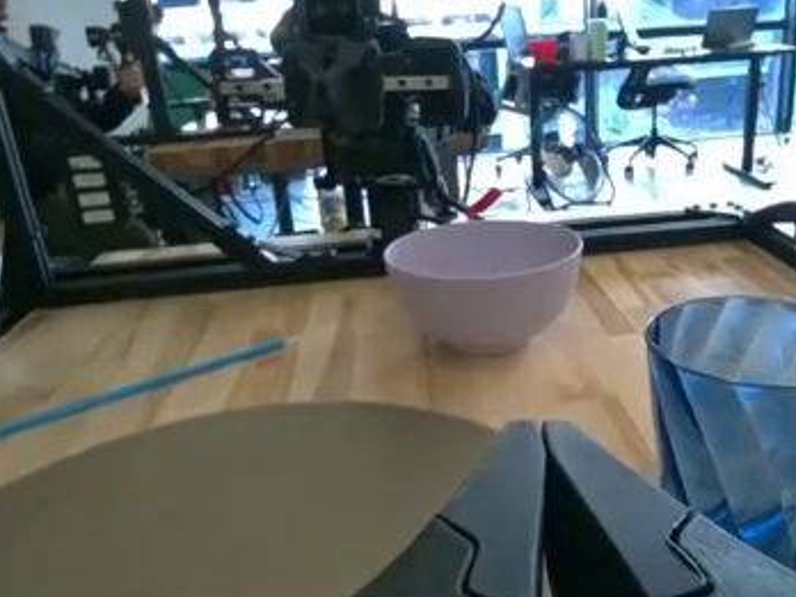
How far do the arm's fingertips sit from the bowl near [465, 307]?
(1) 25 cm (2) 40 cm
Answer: (2)
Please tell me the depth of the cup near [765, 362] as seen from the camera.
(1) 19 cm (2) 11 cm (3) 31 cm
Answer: (3)
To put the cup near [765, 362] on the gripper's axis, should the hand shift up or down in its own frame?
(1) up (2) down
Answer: (2)
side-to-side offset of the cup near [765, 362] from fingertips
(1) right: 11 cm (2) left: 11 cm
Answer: (1)
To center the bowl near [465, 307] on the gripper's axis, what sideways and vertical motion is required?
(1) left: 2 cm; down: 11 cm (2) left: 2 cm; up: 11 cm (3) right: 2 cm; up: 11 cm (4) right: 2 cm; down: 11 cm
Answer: (1)
